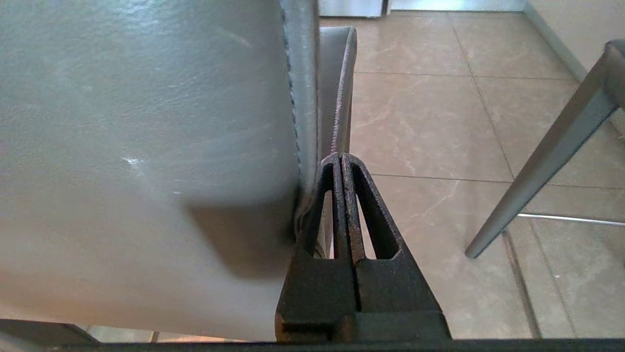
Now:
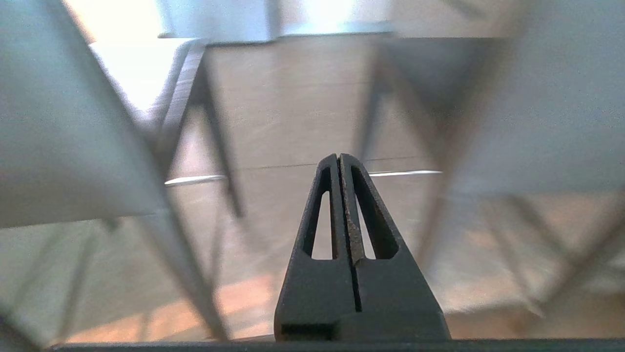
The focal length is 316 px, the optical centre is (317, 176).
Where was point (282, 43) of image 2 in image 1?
[392, 19]
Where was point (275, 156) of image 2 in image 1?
[377, 159]
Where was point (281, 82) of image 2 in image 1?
[389, 68]
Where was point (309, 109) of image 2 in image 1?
[420, 105]
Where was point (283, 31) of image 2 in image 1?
[394, 6]
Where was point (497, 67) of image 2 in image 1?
out of view
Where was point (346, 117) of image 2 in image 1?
[466, 120]
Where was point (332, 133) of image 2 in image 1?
[448, 139]
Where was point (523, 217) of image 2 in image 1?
out of view
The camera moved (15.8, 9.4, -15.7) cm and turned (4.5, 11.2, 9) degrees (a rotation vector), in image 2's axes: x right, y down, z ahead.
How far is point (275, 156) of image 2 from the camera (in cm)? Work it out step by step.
Match in image 1: (377, 159)
Lens distortion: small
Corrected for the turn = (377, 159) rotated by (-4.5, -11.2, -9) degrees = (313, 180)
Parallax in x = 313 - 275 = 38 px
Pixels from centre = 313 - 317 = -4 px
Depth = (focal length * move right - pixels from centre * move ahead) / parallax = (316 * 15.8 - (-4) * (-15.7)) / 38 = (4992.8 - 62.8) / 38 = 4930 / 38 = 129.7 cm
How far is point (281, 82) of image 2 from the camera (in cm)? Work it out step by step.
Match in image 1: (389, 68)
Lens distortion: small
Corrected for the turn = (389, 68) rotated by (-4.5, -11.2, -9) degrees = (310, 92)
Parallax in x = 310 - 281 = 29 px
Pixels from centre = 310 - 317 = -7 px
Depth = (focal length * move right - pixels from centre * move ahead) / parallax = (316 * 15.8 - (-7) * (-15.7)) / 29 = (4992.8 - 109.9) / 29 = 4882.9 / 29 = 168.4 cm
